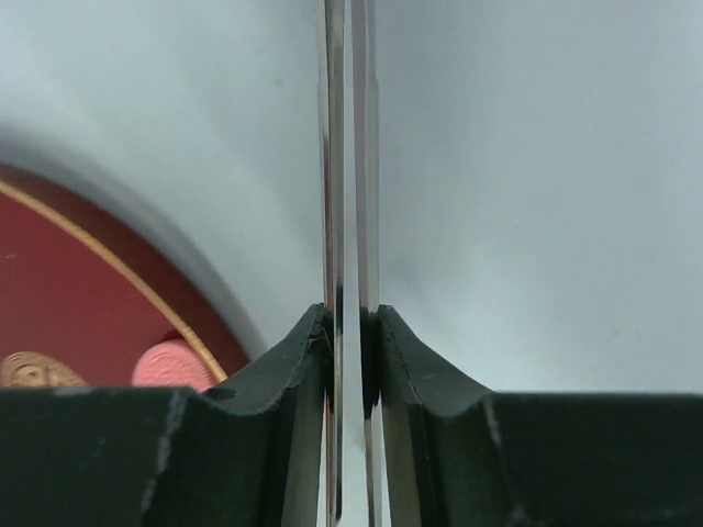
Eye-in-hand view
> At what distance from the camera does pixel (331, 240) appear, in centimeters?
16
> At what distance from the camera does pixel (555, 311) appear, in centimeters?
15
> At what distance from the camera does pixel (118, 199) appear, in centimeters?
18
> At what distance from the camera does pixel (459, 115) appear, in centimeters?
13
> At what distance from the camera does pixel (672, 475) appear, in centimeters?
3
> At what distance from the camera does pixel (360, 26) appear, in centimeters?
13
> Report the point-to-point distance between pixel (360, 26) and pixel (459, 115). Measure in centimeters.
4
> Roughly how far is pixel (555, 311) from pixel (118, 199) in the actual scene, in centimeters?
18
